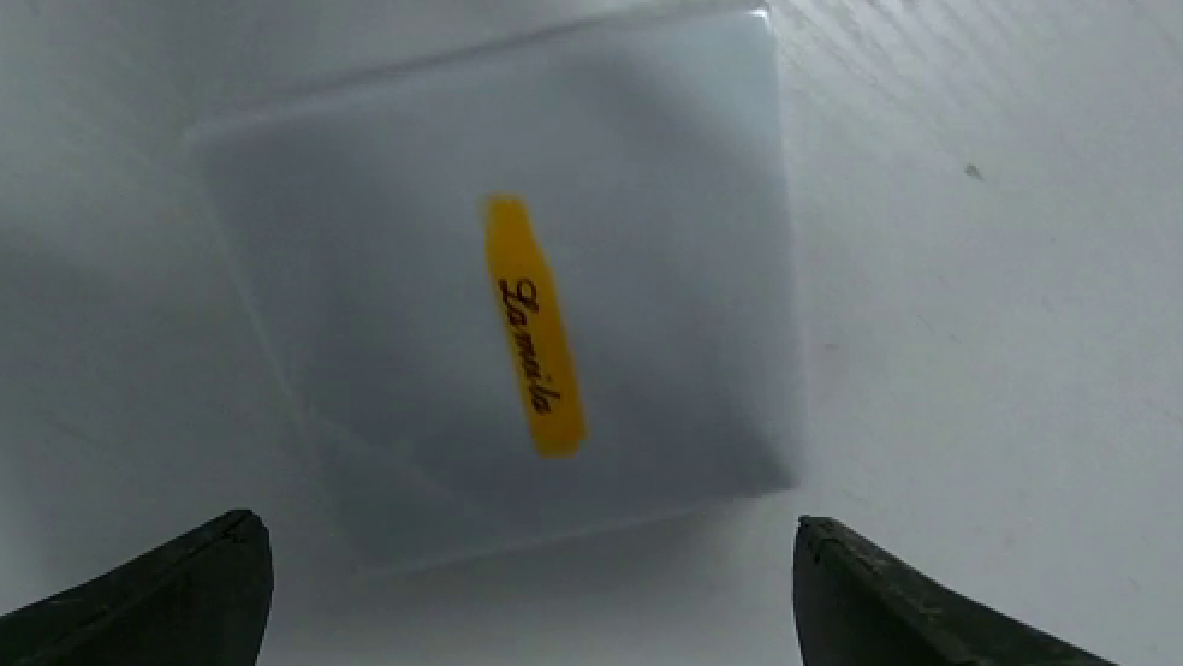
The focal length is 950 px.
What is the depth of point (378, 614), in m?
0.174
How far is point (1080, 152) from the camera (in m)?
0.136
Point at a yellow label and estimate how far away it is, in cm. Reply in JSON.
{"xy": [518, 265], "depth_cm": 13.2}
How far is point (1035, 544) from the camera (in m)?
0.177
